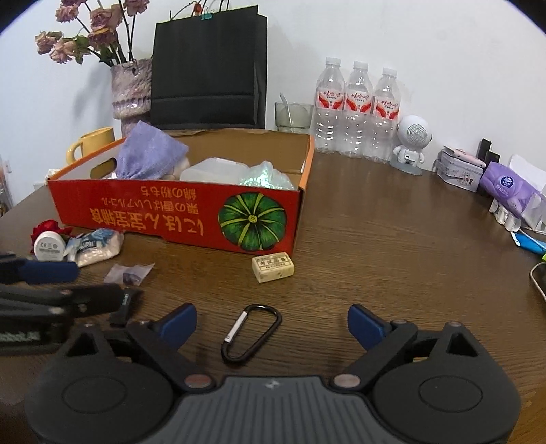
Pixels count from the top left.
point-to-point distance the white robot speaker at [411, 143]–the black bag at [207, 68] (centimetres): 47
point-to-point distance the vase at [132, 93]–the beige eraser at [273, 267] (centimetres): 57
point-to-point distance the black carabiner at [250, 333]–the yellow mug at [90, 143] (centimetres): 58
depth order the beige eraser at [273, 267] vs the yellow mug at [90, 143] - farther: yellow mug
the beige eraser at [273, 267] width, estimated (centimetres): 2
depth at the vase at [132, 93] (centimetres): 46
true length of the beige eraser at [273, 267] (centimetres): 4
